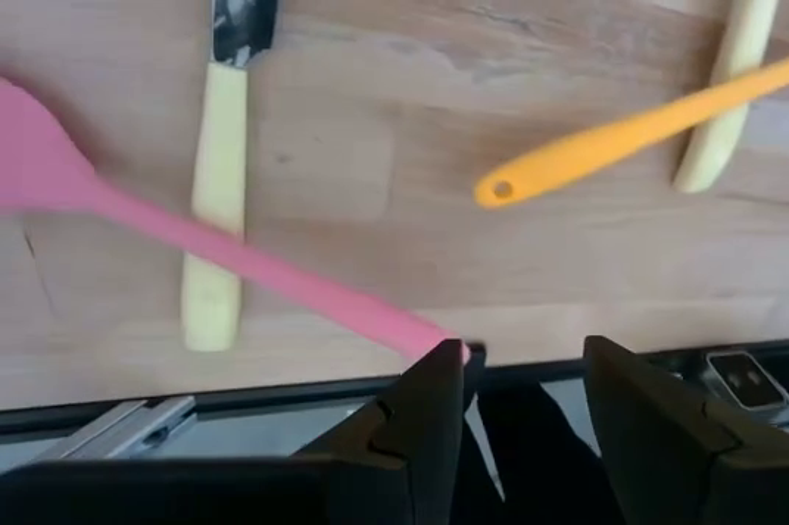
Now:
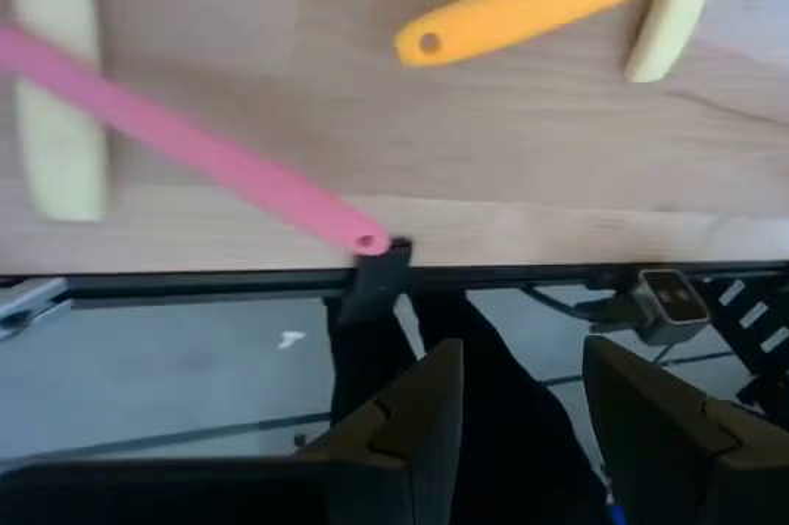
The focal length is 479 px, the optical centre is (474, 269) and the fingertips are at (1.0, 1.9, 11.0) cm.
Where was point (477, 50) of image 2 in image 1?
[543, 189]
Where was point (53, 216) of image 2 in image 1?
[195, 348]
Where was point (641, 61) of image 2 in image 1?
[688, 175]
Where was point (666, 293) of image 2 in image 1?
[735, 376]
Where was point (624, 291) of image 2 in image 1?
[692, 376]
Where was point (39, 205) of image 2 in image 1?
[187, 340]
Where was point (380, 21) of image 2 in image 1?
[460, 167]
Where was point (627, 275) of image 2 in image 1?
[693, 360]
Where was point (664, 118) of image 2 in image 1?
[716, 217]
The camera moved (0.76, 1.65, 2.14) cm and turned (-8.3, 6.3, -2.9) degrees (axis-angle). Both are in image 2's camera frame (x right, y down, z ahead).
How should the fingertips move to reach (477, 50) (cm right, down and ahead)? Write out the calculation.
Match in image 1: (543, 189)
Lens distortion: small
Without the rotation = (543, 189) rotated by (8.3, -6.3, 2.9) degrees = (497, 119)
Disparity in y = 119 - 50 = 69 px
Pixels from centre = 119 - 269 = -150 px
Depth = (focal length * move down - pixels from centre * move ahead) / disparity = (479 * 1.65 - (-150) * 2.14) / 69 = (790.35 - (-321)) / 69 = 1111.35 / 69 = 16.1 cm
Right of the camera = (x - centre x) * depth / focal length = (477 - 474) * 16.1 / 479 = 0.1 cm
Down from the camera = (y - centre y) * depth / focal length = (50 - 269) * 16.1 / 479 = -7.4 cm
Offset = (right, down, depth) - fingertips = (0.1, -7.4, 16.1) - (1.0, 1.9, 11.0) = (-0.9, -9.3, 5.1) cm
Between the fingers? no
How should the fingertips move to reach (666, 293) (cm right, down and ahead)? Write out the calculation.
Match in image 1: (735, 376)
Lens distortion: small, but the shift is too small to rely on once the turn is undone
Depth by eye ≈ 31.1 cm
Right of the camera = (x - centre x) * depth / focal length = (666 - 474) * 31.1 / 479 = 12.5 cm
Down from the camera = (y - centre y) * depth / focal length = (293 - 269) * 31.1 / 479 = 1.6 cm
Offset = (right, down, depth) - fingertips = (12.5, 1.6, 31.1) - (1.0, 1.9, 11.0) = (11.5, -0.3, 20.1) cm
Between the fingers? no
